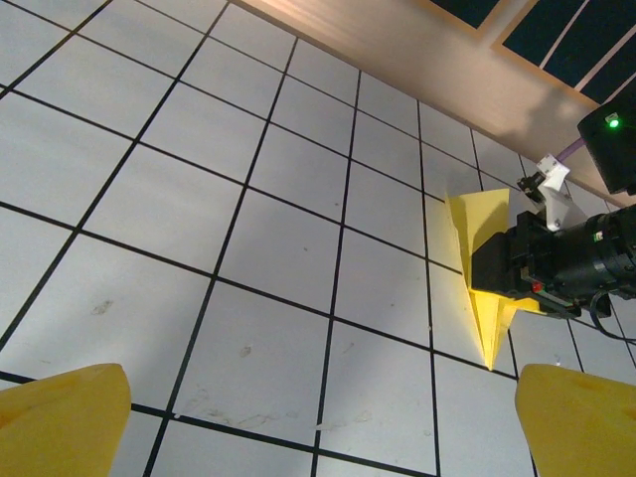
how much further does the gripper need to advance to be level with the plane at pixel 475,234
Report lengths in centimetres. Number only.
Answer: 31.9
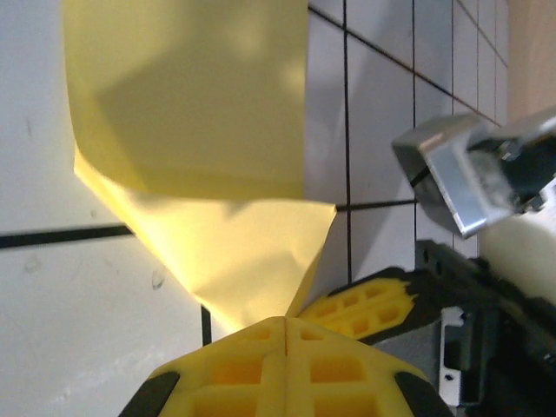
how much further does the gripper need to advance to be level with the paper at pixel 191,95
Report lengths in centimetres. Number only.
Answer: 5.6
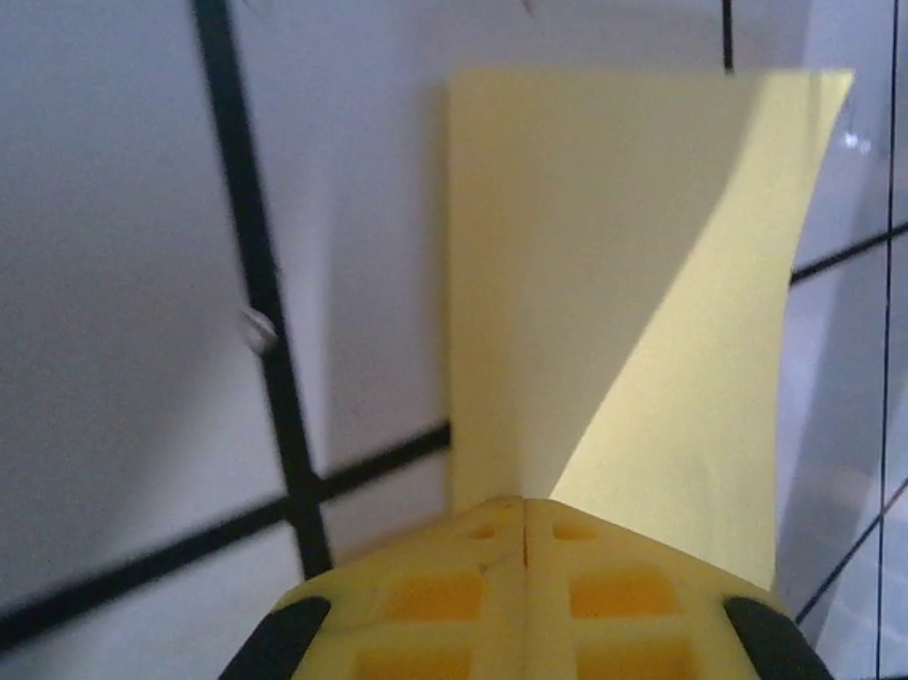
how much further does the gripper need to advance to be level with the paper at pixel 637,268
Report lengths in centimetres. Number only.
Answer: 3.2
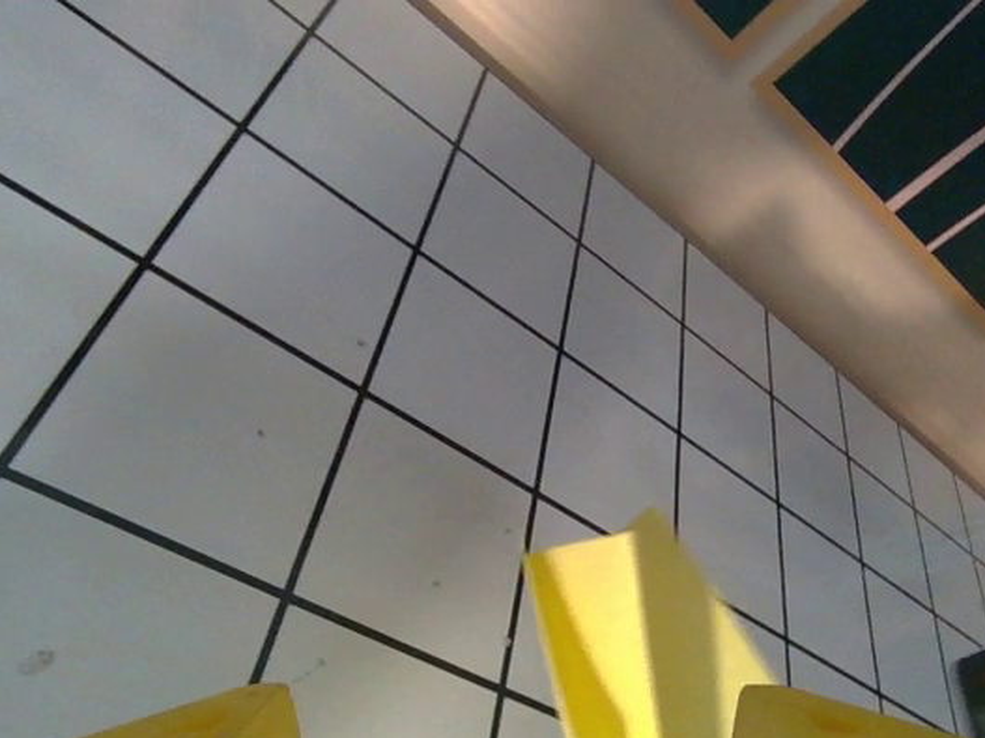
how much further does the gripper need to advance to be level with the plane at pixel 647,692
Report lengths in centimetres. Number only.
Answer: 7.8
